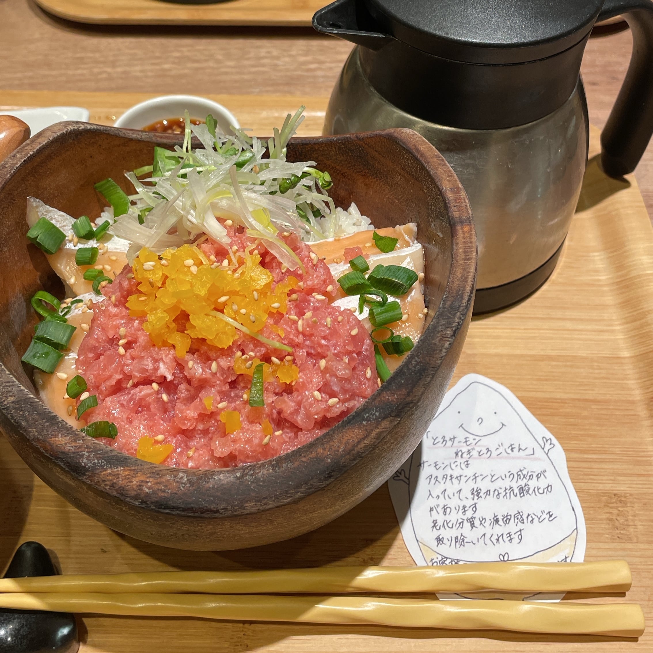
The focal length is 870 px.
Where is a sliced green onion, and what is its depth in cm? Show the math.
Position in the image: (392, 279)
Opposite edges: (368, 276), (415, 281)
Apparent size = √((415 − 368)² + (281 − 276)²) = 47 px
Actual size ≈ 1.7 cm
Depth = focal length × actual size / apparent size = 870 × 1.7 / 47 = 31.5 cm
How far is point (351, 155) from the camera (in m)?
0.341
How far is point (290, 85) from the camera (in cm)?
53.8
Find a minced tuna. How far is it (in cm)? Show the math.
Position in the image: (217, 358)
Opposite edges: (76, 366), (371, 343)
Apparent size = √((371 − 76)² + (366 − 343)²) = 296 px
Actual size ≈ 10.0 cm
Depth = focal length × actual size / apparent size = 870 × 10.0 / 296 = 29.4 cm
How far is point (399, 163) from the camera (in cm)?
32.4
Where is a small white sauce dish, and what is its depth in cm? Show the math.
Position in the image: (176, 111)
Opposite edges: (113, 123), (230, 111)
Apparent size = √((230 − 113)² + (123 − 111)²) = 118 px
Actual size ≈ 6.0 cm
Depth = focal length × actual size / apparent size = 870 × 6.0 / 118 = 44.2 cm
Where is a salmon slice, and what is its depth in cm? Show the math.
Position in the image: (68, 251)
Opposite edges: (28, 208), (114, 277)
Apparent size = √((114 − 28)² + (277 − 208)²) = 110 px
Actual size ≈ 4.2 cm
Depth = focal length × actual size / apparent size = 870 × 4.2 / 110 = 33.2 cm
